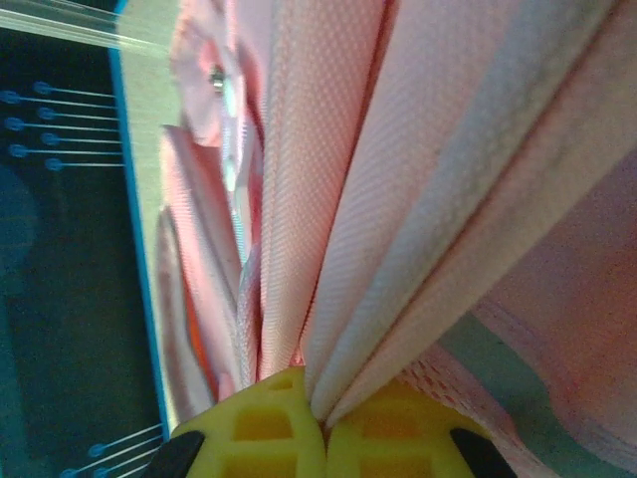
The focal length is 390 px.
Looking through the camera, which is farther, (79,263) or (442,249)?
(79,263)

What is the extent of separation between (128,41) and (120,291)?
368 mm

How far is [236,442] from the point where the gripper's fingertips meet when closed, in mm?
36

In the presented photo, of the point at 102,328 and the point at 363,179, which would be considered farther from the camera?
the point at 102,328

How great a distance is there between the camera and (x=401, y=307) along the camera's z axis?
5.8cm

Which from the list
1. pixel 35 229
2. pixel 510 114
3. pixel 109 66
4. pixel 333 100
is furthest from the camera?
pixel 109 66

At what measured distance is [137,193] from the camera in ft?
1.845

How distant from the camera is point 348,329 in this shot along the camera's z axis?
64 mm

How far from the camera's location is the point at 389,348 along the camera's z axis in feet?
0.199

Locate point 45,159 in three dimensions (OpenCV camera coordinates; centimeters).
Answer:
(-39.7, -12.0, 55.7)

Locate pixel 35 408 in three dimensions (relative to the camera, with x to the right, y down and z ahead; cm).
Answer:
(-39.6, 23.0, 53.6)

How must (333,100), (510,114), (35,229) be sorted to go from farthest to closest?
1. (35,229)
2. (333,100)
3. (510,114)

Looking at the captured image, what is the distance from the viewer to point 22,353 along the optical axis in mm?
530

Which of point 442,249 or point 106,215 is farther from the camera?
point 106,215

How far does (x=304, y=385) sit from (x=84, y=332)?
623 mm

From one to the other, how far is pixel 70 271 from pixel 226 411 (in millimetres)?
614

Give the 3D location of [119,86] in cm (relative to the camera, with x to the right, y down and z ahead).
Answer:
(-31.8, -24.9, 61.3)

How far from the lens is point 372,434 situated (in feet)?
0.204

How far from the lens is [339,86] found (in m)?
0.065

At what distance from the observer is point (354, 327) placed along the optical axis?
6.2cm

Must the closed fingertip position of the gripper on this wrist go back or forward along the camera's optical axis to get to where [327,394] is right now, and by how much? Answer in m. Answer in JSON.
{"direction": "back", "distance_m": 0.026}

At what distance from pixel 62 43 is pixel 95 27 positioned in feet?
0.179

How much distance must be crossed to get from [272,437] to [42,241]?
2.037 feet

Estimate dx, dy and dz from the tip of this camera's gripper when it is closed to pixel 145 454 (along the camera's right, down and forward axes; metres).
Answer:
(-0.286, 0.311, 0.536)

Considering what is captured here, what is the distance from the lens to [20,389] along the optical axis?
526mm

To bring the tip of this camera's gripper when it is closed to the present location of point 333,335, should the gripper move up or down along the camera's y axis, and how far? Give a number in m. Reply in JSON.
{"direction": "up", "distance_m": 0.019}

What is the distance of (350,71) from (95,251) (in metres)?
0.637
